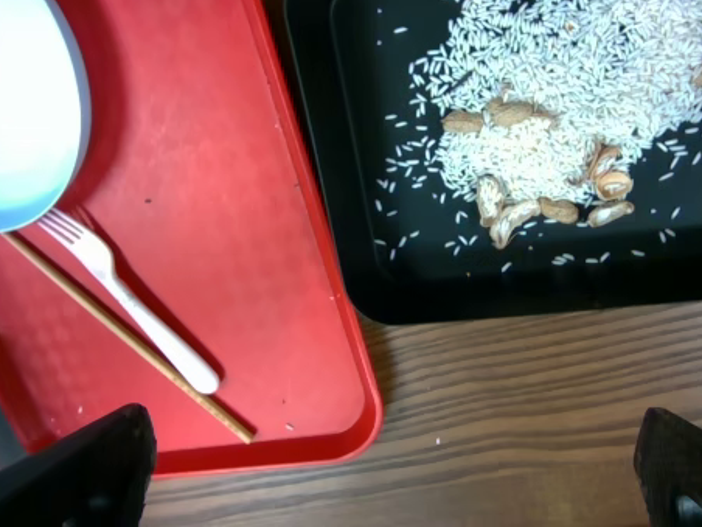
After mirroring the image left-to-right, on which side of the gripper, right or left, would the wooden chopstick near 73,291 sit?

right

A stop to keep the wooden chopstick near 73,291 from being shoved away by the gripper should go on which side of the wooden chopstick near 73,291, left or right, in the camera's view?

left

